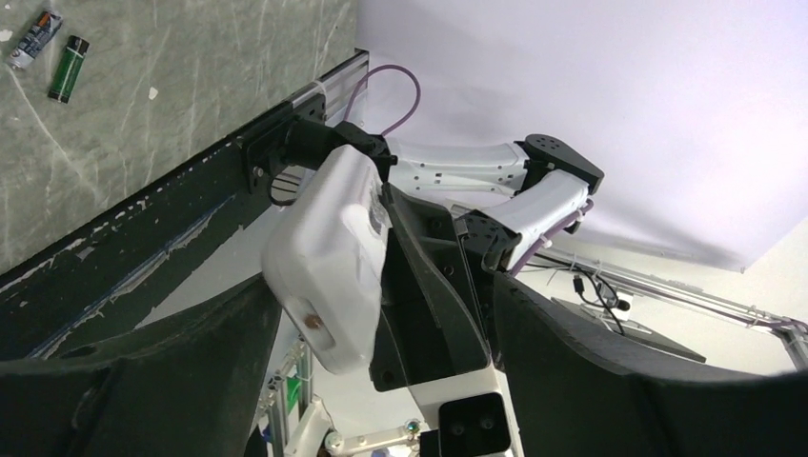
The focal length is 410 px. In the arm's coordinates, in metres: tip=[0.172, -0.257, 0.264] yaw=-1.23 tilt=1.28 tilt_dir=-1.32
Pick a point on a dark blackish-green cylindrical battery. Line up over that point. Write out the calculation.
Dark blackish-green cylindrical battery: pixel (76, 47)
Spot straight below the gripper: left of the image
Error right in the image ≈ 0.103 m
Error up in the image ≈ -0.017 m
Image right, in the arm's axes = (cos(yaw), sin(yaw)) = (cos(-1.23), sin(-1.23)) = (0.334, -0.942)
Image up, in the arm's axes = (-sin(yaw), cos(yaw)) = (0.942, 0.334)
Move = error right × image right + error up × image up = 0.103 × (0.334, -0.942) + (-0.017) × (0.942, 0.334) = (0.018, -0.103) m
New position = tip + move = (0.172, -0.257) + (0.018, -0.103) = (0.190, -0.360) m
Distance to move = √(0.018² + (-0.103)²) = 0.105 m
Lined up already (within 0.02 m)? 0.105 ≥ 0.02, so no
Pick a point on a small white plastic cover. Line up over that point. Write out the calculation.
Small white plastic cover: pixel (324, 252)
Spot straight below the gripper: left of the image
Error right in the image ≈ -0.015 m, after correcting for the viewing angle (in raw pixels, the point is right of the landing spot)
Error up in the image ≈ 0.036 m
Image right, in the arm's axes = (cos(yaw), sin(yaw)) = (cos(-1.23), sin(-1.23)) = (0.334, -0.942)
Image up, in the arm's axes = (-sin(yaw), cos(yaw)) = (0.942, 0.334)
Move = error right × image right + error up × image up = -0.015 × (0.334, -0.942) + 0.036 × (0.942, 0.334) = (0.029, 0.026) m
New position = tip + move = (0.172, -0.257) + (0.029, 0.026) = (0.201, -0.231) m
Distance to move = √(0.029² + 0.026²) = 0.039 m
Lined up already (within 0.02 m)? 0.039 ≥ 0.02, so no
